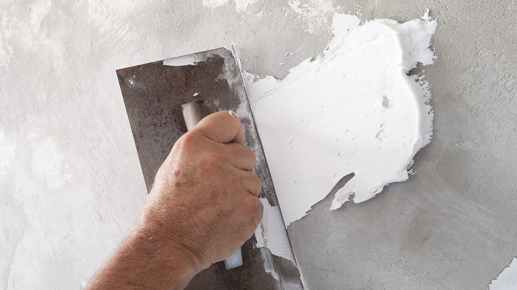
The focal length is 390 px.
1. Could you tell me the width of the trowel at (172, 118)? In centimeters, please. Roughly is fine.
11 cm
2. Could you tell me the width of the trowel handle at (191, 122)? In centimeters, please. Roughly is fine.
3 cm
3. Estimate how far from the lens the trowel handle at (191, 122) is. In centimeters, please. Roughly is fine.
34 cm
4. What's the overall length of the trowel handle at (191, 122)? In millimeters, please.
151 mm
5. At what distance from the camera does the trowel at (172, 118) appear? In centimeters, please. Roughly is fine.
35 cm
